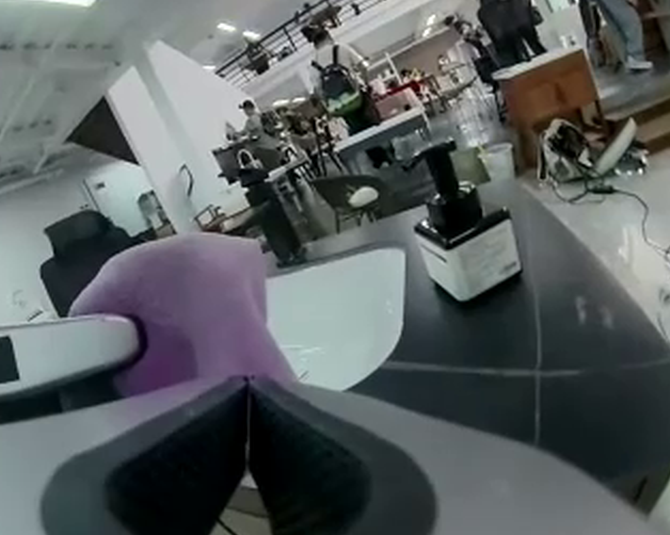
Q: How far would I have to move to get from pixel (387, 190) to the dispenser @ (461, 235) in a straight line? Report lengths in feet. Tell me briefly.
A: My estimate is 6.4 ft.
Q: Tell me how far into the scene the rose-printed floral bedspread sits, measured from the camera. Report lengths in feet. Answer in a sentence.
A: I don't see the rose-printed floral bedspread anywhere in the frame.
Q: Who's farther from the camera here, pixel (216, 152) or pixel (163, 380)? Tell me briefly.
A: Farther: pixel (216, 152)
